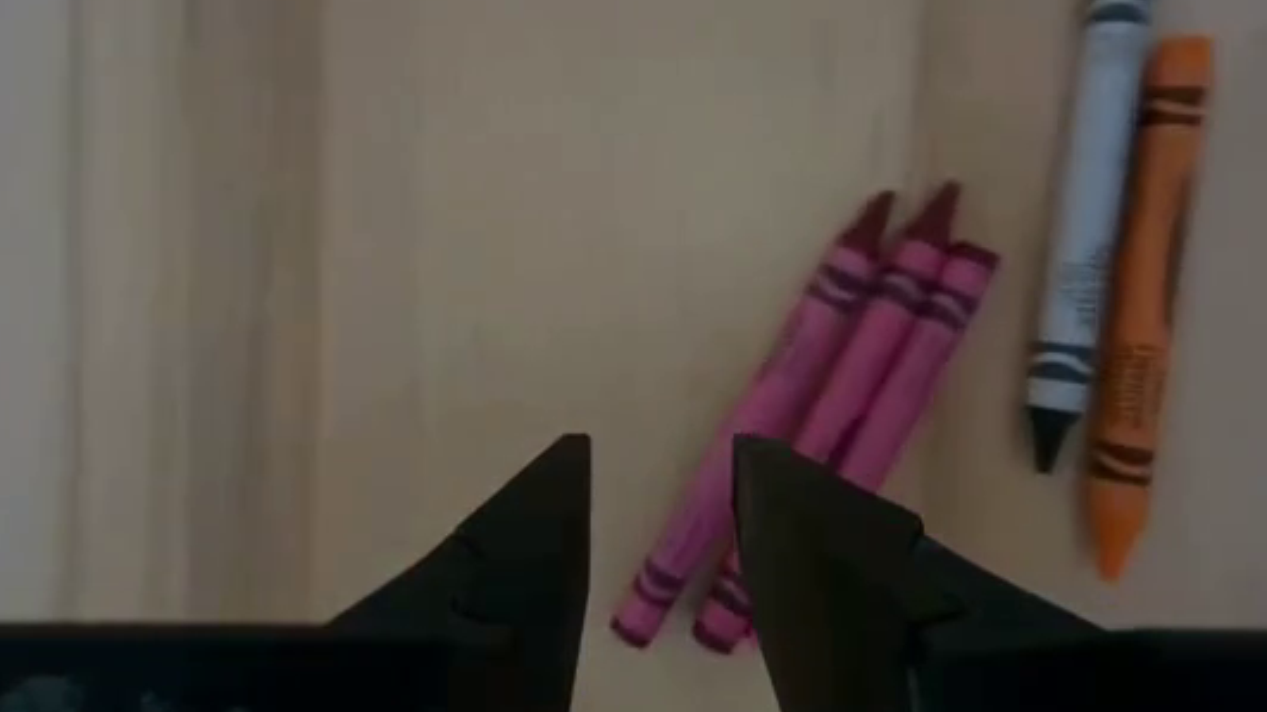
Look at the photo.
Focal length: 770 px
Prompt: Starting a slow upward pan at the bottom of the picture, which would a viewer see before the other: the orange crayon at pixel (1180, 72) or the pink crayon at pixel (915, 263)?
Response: The pink crayon.

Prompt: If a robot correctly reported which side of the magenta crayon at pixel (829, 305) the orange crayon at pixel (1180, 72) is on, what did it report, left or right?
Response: Right.

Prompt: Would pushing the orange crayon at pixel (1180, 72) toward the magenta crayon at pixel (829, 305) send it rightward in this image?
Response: No.

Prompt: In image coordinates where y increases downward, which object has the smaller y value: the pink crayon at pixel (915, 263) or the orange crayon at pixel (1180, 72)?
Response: The orange crayon.

